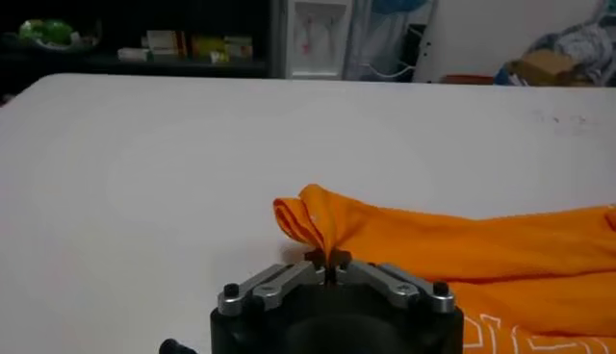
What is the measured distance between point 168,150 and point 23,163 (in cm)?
14.6

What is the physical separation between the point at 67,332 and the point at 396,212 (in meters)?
0.253

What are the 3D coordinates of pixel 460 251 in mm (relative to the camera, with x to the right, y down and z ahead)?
(126, 60, 265)

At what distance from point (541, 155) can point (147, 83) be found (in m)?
0.616

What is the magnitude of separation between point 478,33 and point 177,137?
2.218m

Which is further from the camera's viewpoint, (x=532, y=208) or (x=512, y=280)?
(x=532, y=208)

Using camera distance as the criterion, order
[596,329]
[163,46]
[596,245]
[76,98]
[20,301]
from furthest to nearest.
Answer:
[163,46] > [76,98] > [596,245] > [596,329] > [20,301]

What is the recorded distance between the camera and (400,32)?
1908mm

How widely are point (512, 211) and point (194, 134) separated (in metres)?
0.388

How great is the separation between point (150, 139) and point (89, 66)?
1.413 meters

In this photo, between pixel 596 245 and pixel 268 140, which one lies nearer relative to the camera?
pixel 596 245

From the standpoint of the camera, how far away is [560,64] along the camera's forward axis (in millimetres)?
1882

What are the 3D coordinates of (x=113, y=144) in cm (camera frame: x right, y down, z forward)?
(-23.7, -4.2, 37.6)

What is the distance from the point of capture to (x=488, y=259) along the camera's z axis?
0.264 m

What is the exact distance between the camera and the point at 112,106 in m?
0.450

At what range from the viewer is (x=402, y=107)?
533mm

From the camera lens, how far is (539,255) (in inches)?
10.90

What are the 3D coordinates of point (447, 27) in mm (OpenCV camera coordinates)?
(847, -948, 1952)

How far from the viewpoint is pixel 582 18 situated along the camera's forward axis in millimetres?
2063

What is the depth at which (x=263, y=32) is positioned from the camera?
1.738m

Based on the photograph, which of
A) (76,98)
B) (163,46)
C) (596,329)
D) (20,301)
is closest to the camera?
(20,301)

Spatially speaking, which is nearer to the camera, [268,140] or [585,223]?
[585,223]

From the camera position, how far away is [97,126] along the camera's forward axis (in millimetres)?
406
